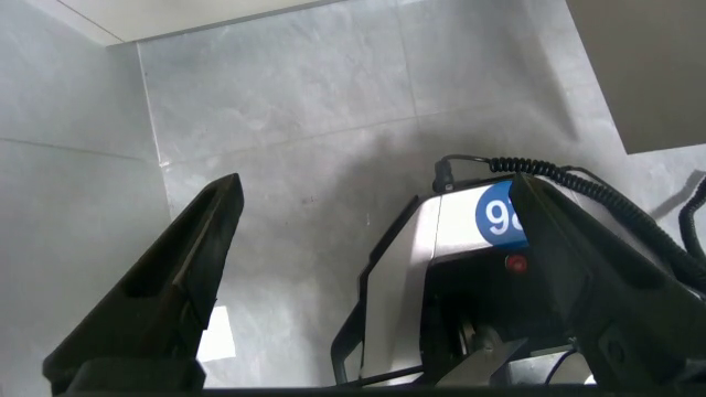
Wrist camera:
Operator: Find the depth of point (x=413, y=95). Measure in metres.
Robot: The camera sees point (x=413, y=95) at a depth of 0.760 metres.
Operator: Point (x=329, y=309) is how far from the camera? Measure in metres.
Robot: In camera coordinates, point (x=329, y=309) has a depth of 0.786 metres.
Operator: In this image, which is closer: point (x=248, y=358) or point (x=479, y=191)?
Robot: Looking at point (x=248, y=358) and point (x=479, y=191), what sits nearer the lens is point (x=479, y=191).
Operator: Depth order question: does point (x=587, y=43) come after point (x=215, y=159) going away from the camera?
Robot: no
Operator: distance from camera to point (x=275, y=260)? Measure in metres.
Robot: Looking through the camera, point (x=275, y=260) is about 0.783 metres away.
